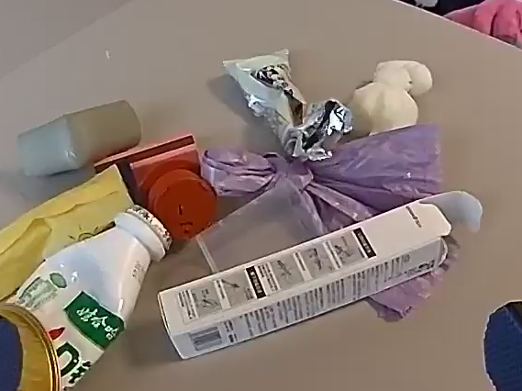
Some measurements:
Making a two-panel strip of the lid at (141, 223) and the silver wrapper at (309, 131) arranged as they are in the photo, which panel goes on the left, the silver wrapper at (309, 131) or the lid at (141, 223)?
the lid

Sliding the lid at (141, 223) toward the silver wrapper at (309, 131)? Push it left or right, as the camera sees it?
right

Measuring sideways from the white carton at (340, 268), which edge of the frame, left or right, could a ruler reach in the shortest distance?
right

